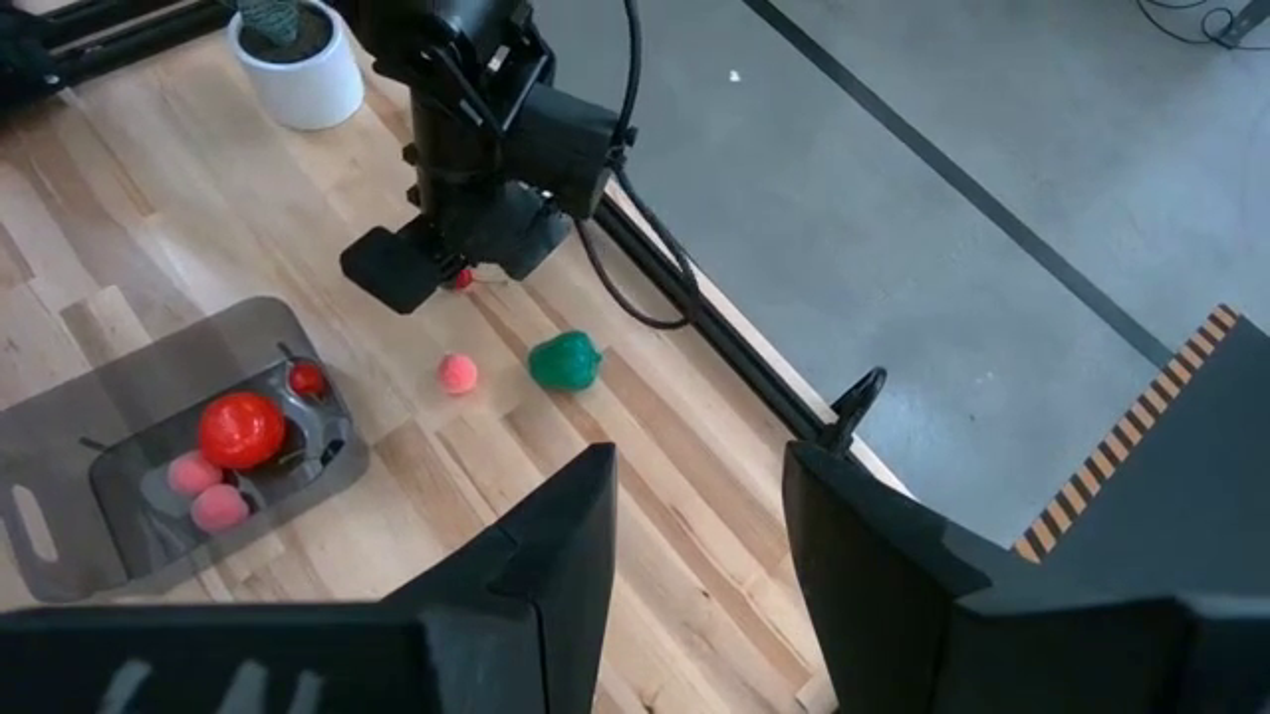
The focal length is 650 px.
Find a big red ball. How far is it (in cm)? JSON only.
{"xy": [245, 423], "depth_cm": 45.9}
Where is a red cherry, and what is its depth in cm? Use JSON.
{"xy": [306, 379], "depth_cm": 49.9}
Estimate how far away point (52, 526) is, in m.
0.414
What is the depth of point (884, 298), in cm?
166.5
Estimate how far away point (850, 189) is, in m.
1.806
